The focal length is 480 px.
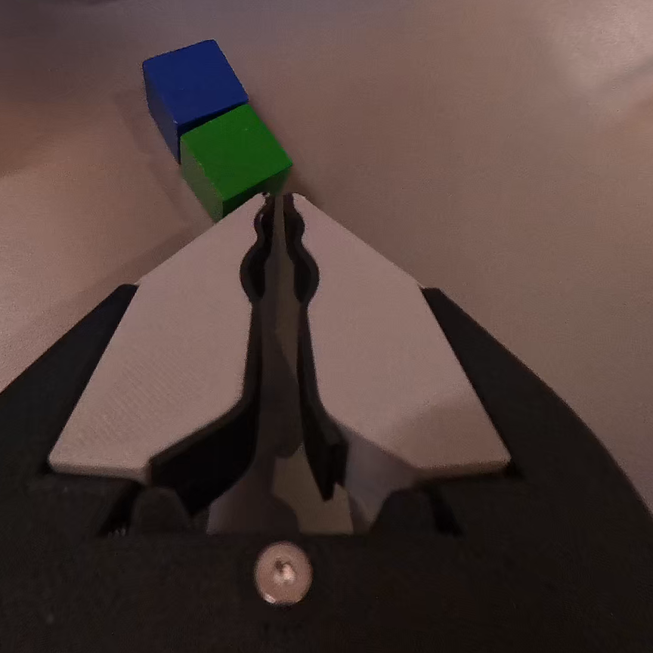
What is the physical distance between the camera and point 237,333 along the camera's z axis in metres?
0.085

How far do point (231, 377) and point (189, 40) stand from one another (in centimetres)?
14.9

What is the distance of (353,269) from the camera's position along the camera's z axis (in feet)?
0.331

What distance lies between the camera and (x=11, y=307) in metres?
0.135

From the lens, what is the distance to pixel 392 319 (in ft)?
0.297

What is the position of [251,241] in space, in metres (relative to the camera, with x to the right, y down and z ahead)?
(-0.017, -0.020, 0.106)

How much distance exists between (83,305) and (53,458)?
0.287ft

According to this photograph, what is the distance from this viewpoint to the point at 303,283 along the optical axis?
110mm

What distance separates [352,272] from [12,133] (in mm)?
128

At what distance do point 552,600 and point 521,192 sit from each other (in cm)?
16.4

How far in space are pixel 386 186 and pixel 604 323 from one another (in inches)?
3.68

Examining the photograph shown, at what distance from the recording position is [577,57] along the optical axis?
0.210m

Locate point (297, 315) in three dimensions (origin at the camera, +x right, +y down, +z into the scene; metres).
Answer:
(-0.010, -0.005, 0.158)

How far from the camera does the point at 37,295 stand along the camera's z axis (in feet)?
0.452

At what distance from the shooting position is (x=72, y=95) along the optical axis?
14.8 cm

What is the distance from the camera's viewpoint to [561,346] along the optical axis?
0.596 feet

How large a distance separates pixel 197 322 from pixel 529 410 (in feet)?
0.181

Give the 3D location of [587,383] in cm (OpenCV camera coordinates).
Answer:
(8.9, 1.7, 18.2)
